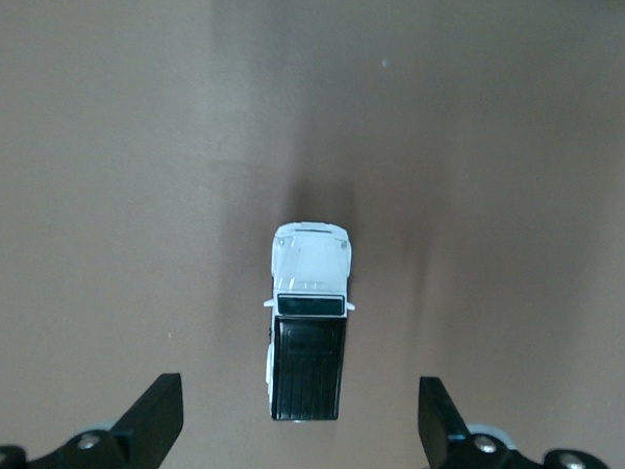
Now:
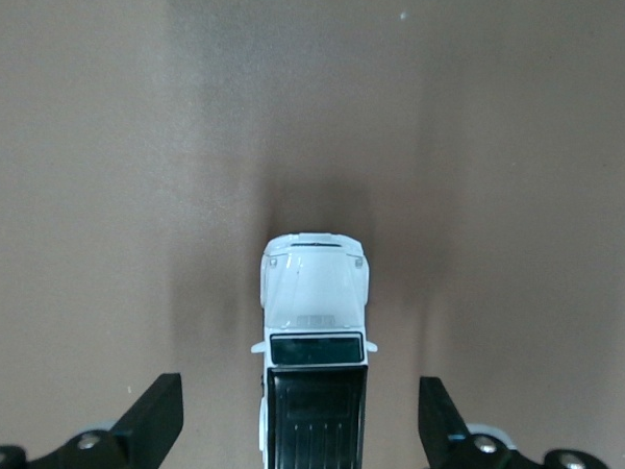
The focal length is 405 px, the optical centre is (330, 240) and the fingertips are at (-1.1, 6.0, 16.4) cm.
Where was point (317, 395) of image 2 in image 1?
[310, 337]
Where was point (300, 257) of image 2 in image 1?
[301, 240]
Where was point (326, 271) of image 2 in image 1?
[319, 250]
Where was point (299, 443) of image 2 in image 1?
[295, 371]
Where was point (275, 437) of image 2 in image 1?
[279, 365]
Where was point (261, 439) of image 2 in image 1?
[268, 373]
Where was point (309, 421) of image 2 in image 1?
[303, 355]
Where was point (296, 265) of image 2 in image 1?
[298, 245]
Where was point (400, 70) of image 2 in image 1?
[381, 103]
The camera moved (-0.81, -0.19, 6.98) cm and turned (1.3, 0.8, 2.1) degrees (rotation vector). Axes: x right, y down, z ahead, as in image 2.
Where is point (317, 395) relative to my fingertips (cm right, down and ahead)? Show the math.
Same point in image 1: (310, 337)
Lens distortion: small
Corrected for the turn = (310, 337) rotated by (-1.3, -0.8, -2.1) degrees = (308, 348)
Parallax in y = 348 − 395 = -47 px
Pixels from centre = 348 − 240 = 108 px
Depth = (focal length × move down − pixels from centre × move ahead) ÷ parallax = (405 × (-0.19) − 108 × 6.98) ÷ (-47) = (-76.95 − 753.84) ÷ (-47) = -830.79 ÷ (-47) = 17.7 cm
Right of the camera = (x − centre x) × depth ÷ focal length = (317 − 330) × 17.7 ÷ 405 = -0.6 cm
Down from the camera = (y − centre y) × depth ÷ focal length = (395 − 240) × 17.7 ÷ 405 = 6.8 cm
From the fingertips = (right, down, depth) − fingertips = (-0.6, 6.8, 17.7) − (-1.1, 6.0, 16.4) = (0.5, 0.8, 1.3) cm
If I closed now, would that point be between the fingertips? maybe
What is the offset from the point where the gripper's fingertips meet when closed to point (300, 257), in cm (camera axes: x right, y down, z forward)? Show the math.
Same point in image 1: (301, 240)
Lens distortion: small
Corrected for the turn = (301, 240) rotated by (-1.3, -0.8, -2.1) degrees = (295, 250)
Parallax in y = 250 − 257 = -7 px, too small to triangulate
Estimated depth ≈ 18.3 cm
Right of the camera = (x − centre x) × depth ÷ focal length = (300 − 330) × 18.3 ÷ 405 = -1.4 cm
Down from the camera = (y − centre y) × depth ÷ focal length = (257 − 240) × 18.3 ÷ 405 = 0.8 cm
From the fingertips = (right, down, depth) − fingertips = (-1.4, 0.8, 18.3) − (-1.1, 6.0, 16.4) = (-0.3, -5.2, 1.9) cm
If I closed now, would that point be between the fingertips? no
